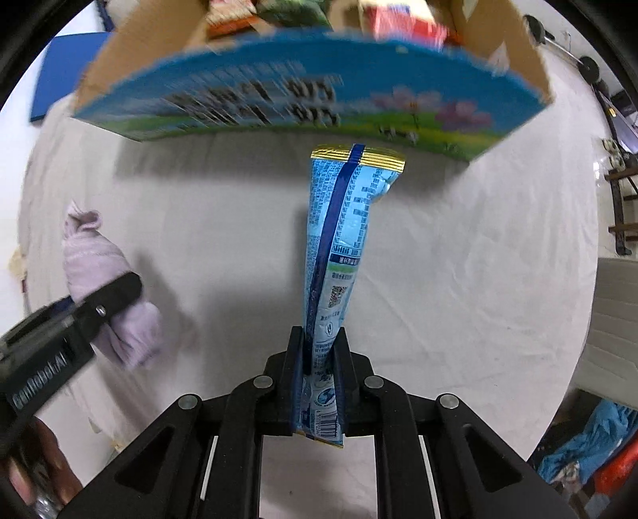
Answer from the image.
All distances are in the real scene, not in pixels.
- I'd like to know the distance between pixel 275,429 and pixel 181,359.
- Around 195 mm
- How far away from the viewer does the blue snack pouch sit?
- Around 96 mm
